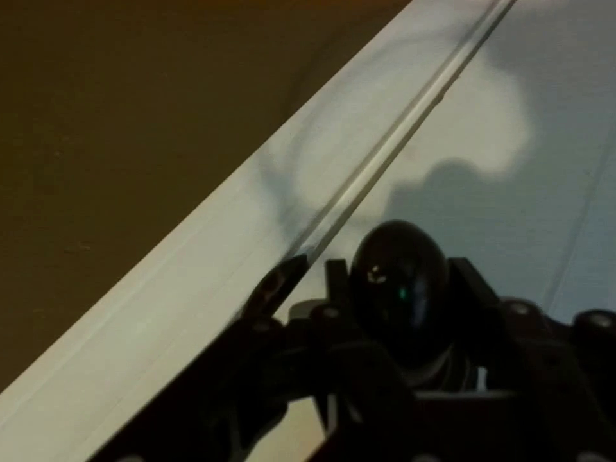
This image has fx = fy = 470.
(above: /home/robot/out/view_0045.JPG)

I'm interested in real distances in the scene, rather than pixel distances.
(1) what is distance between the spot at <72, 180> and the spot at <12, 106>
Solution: 9.8 centimetres
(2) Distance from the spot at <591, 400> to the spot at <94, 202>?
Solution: 26.4 centimetres
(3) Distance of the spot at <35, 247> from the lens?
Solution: 25.8 centimetres
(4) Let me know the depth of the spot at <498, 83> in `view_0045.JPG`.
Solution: 30.1 centimetres
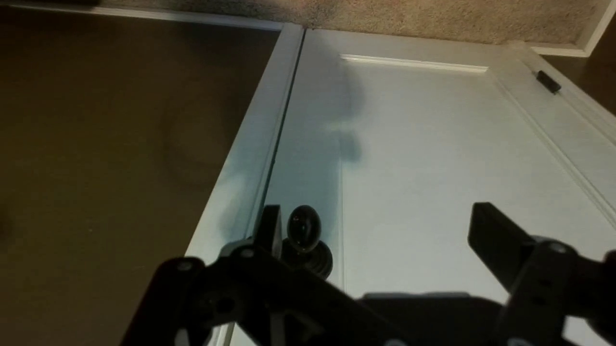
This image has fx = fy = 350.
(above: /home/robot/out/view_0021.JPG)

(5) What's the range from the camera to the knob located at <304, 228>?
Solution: 34.1 centimetres
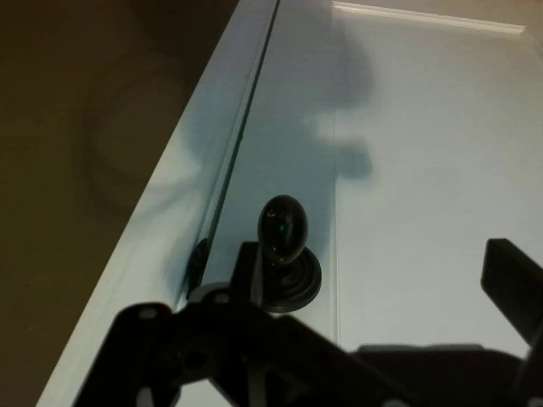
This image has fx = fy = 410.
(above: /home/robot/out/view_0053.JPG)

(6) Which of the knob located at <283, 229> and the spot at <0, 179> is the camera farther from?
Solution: the spot at <0, 179>
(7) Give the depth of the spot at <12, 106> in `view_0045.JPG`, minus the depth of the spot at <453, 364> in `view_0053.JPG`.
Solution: 24.7 centimetres
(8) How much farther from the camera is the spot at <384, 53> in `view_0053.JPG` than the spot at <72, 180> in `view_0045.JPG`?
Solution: 33.5 centimetres
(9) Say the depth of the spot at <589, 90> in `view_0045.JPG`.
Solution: 29.1 centimetres
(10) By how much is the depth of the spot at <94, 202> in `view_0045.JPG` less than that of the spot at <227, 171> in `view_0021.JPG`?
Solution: 21.5 centimetres
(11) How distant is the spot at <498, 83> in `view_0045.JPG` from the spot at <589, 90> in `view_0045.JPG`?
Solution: 5.4 centimetres
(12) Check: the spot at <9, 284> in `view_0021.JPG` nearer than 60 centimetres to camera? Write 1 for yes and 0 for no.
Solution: 1
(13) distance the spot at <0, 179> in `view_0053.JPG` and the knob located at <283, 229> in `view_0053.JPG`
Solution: 27.4 centimetres
